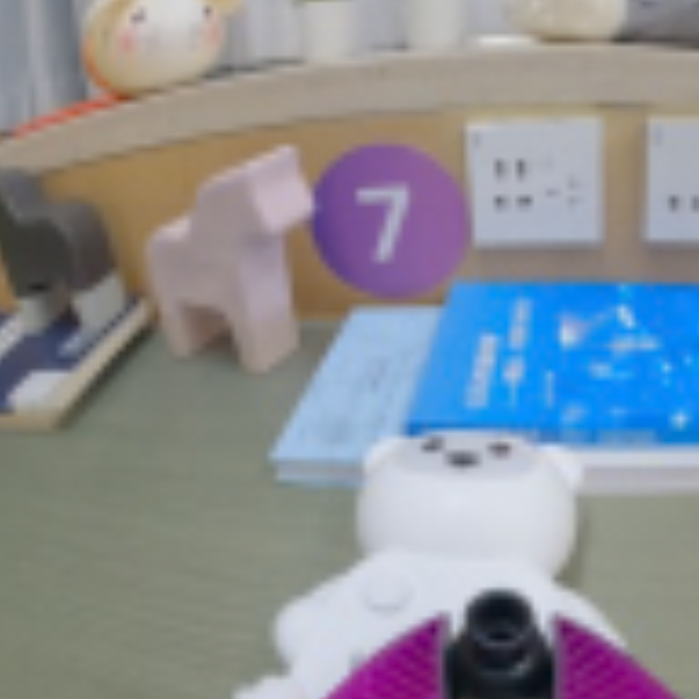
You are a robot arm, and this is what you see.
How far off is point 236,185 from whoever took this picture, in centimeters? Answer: 37.4
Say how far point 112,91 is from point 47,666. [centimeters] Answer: 49.7
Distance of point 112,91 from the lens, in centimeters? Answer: 54.8
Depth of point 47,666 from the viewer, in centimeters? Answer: 25.1
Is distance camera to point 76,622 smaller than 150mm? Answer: no
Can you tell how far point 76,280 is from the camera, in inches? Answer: 18.4
